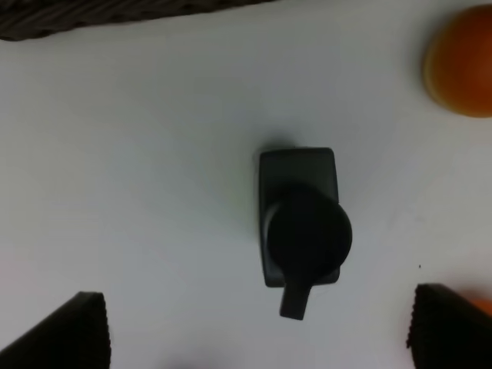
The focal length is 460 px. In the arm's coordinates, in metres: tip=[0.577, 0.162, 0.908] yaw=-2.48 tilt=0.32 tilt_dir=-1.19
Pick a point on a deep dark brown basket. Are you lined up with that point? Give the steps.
Deep dark brown basket: at (26, 19)
Where the gripper would land: (230, 208)
Error right in the image ≈ -0.109 m
Error up in the image ≈ 0.109 m
Image right, in the arm's axes = (cos(yaw), sin(yaw)) = (cos(-2.48), sin(-2.48)) = (-0.789, -0.614)
Image up, in the arm's axes = (-sin(yaw), cos(yaw)) = (0.614, -0.789)
Move = error right × image right + error up × image up = -0.109 × (-0.789, -0.614) + 0.109 × (0.614, -0.789) = (0.153, -0.019) m
Target = tip + move = (0.577, 0.162) + (0.153, -0.019) = (0.730, 0.143) m
Length of the move = √(0.153² + (-0.019)²) = 0.154 m
Lined up (within 0.02 m)? 0.154 ≥ 0.02, so no
